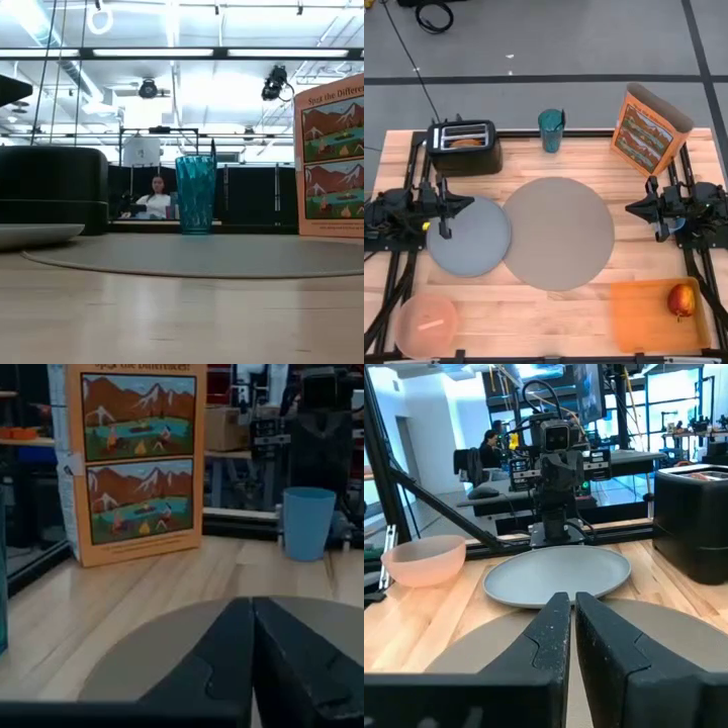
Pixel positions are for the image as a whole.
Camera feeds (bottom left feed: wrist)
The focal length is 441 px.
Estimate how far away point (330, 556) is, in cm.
71.1
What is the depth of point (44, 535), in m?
3.177
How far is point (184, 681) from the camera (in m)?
0.065
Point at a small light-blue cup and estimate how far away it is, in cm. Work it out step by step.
Location: (309, 522)
Endpoints: (299, 560), (309, 488)
Size in the image = √((309 − 299)² + (560 − 488)²) = 73 px
Real size ≈ 11.9 cm
Depth = focal length × real size / size in the image = 441 × 11.9 / 73 = 71.9 cm
